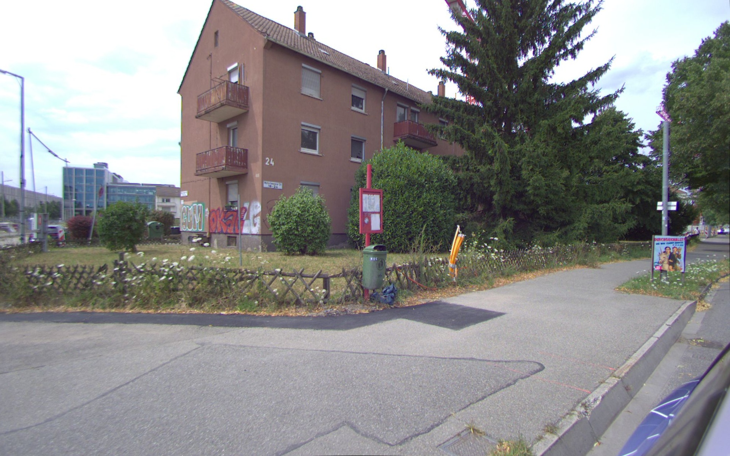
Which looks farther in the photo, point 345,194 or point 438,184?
point 345,194

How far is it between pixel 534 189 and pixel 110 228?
58.4ft

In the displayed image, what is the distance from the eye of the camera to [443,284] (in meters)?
8.12

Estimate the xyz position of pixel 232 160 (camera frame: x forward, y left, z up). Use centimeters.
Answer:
(1700, 574, 274)

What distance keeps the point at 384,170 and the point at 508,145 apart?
5798 mm

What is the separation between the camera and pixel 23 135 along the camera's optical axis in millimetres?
14967

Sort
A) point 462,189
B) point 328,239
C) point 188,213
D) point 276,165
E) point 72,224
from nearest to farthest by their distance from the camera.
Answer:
1. point 328,239
2. point 276,165
3. point 462,189
4. point 188,213
5. point 72,224

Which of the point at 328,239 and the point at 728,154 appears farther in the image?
the point at 728,154

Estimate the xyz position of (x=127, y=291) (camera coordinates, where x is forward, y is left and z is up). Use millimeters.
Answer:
(6511, 4013, -1128)

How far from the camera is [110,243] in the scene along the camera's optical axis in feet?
50.5

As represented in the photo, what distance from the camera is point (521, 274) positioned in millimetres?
10315

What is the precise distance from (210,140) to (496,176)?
14697 millimetres

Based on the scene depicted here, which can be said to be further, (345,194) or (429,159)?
(345,194)

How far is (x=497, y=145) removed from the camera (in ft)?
53.6

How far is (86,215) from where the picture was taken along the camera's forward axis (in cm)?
2608

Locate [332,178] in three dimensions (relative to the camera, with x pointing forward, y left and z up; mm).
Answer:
(19658, 1431, 2244)

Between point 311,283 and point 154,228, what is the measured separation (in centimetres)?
2463

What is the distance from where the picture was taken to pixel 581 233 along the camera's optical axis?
53.0 feet

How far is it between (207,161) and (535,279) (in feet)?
49.2

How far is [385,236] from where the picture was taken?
16174 millimetres

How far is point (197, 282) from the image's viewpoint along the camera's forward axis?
6.27m

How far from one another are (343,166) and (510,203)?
8.55 meters

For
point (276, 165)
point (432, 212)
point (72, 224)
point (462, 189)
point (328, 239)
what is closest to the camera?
point (328, 239)
